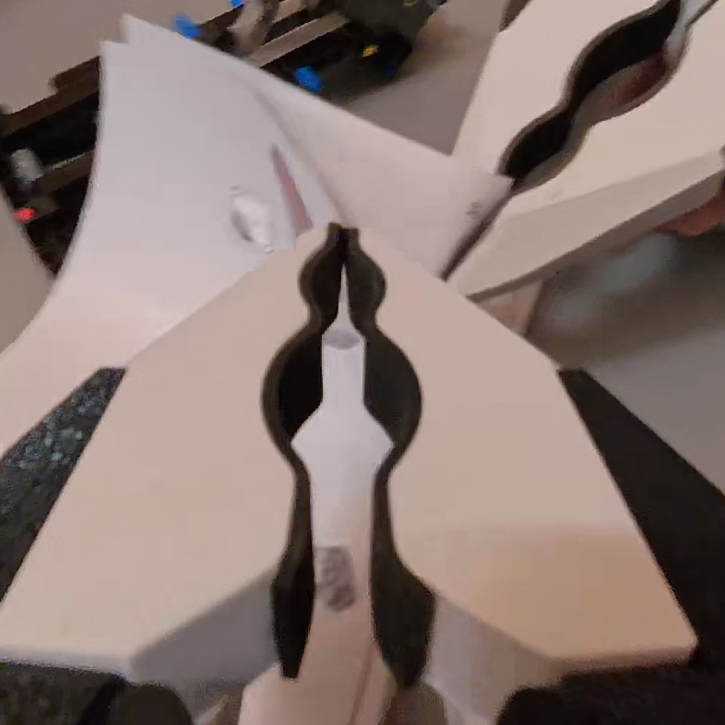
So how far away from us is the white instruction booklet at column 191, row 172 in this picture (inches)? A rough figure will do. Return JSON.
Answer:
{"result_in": 7}
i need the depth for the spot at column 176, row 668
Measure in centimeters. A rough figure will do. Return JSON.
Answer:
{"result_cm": 7}
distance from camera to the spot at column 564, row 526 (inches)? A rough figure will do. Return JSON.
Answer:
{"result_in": 3}
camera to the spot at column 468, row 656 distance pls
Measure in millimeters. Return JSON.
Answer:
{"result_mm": 71}
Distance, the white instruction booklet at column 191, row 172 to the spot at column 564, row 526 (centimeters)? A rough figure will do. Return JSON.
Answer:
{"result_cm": 14}
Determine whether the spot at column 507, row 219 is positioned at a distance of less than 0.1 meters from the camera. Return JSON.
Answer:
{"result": false}
